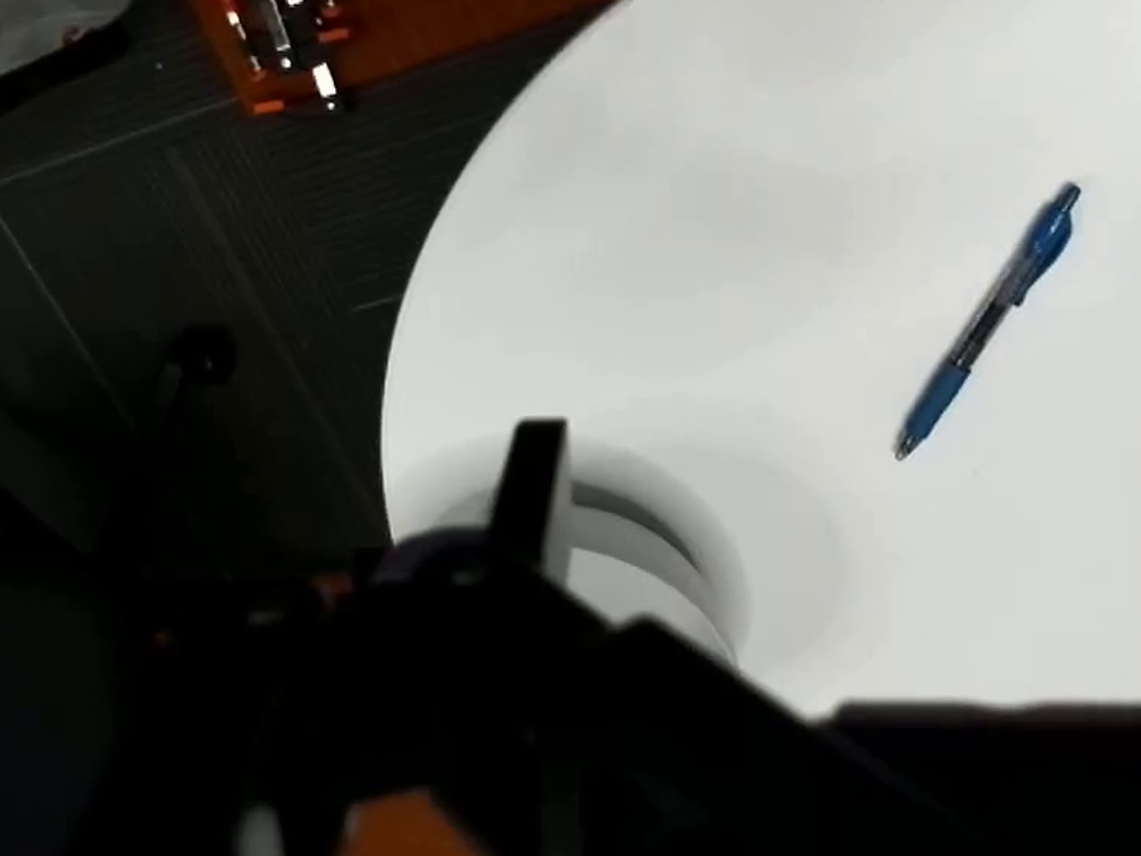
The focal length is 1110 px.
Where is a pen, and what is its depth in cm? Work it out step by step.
Location: (1049, 234)
Edges: (900, 461), (1079, 188)
Size in the image = sqrt((1079 - 900)**2 + (461 - 188)**2) = 326 px
True size ~ 13.5 cm
Distance = focal length * true size / size in the image = 1110 * 13.5 / 326 = 46.0 cm
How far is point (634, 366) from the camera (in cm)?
48.5
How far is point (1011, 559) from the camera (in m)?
0.505
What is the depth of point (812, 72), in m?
0.422
